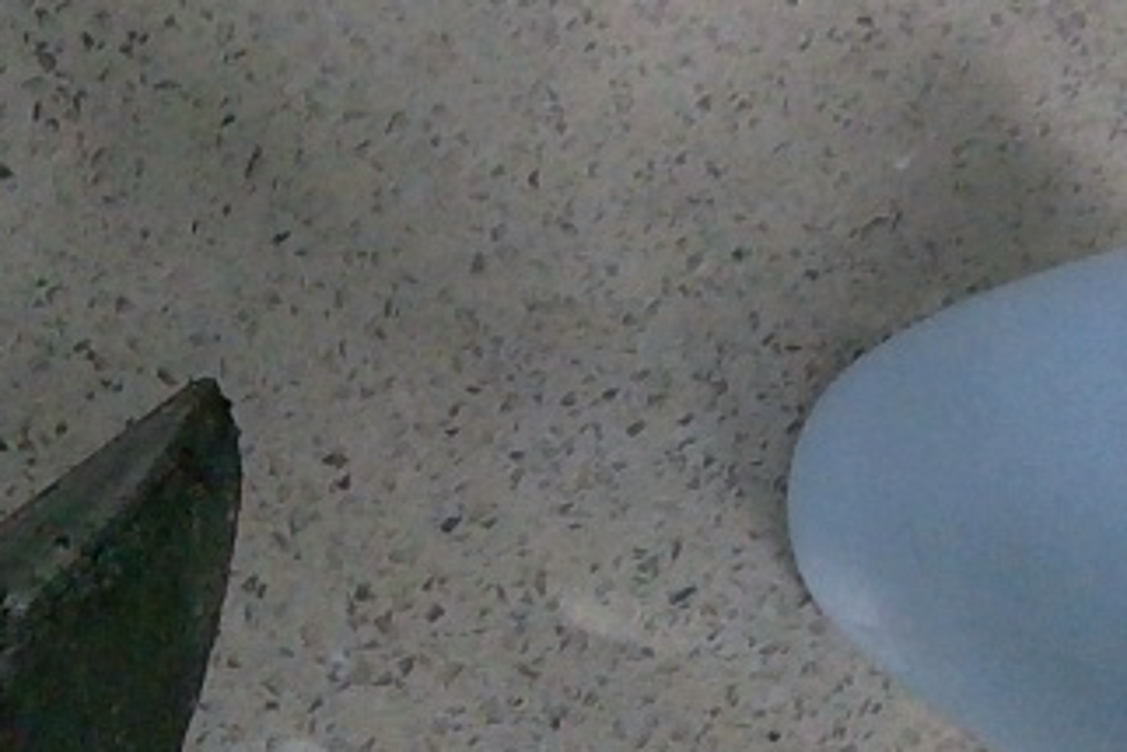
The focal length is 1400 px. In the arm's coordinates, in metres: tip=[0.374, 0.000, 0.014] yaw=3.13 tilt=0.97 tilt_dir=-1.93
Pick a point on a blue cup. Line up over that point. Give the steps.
Blue cup: pixel (1093, 501)
Going straight down, the gripper lands at: (390, 570)
Offset right in the picture ≈ 0.047 m
Offset up in the picture ≈ 0.003 m
Picture right, in the arm's axes = (cos(yaw), sin(yaw)) = (cos(3.13), sin(3.13)) = (-1.000, 0.012)
Picture up, in the arm's axes = (-sin(yaw), cos(yaw)) = (-0.012, -1.000)
Move = offset right × picture right + offset up × picture up = 0.047 × (-1.000, 0.012) + 0.003 × (-0.012, -1.000) = (-0.047, -0.002) m
New position = tip + move = (0.374, 0.000) + (-0.047, -0.002) = (0.327, -0.002) m
Distance to move = √((-0.047)² + (-0.002)²) = 0.047 m
Lined up to begin with (within 0.02 m)? 0.047 ≥ 0.02, so no
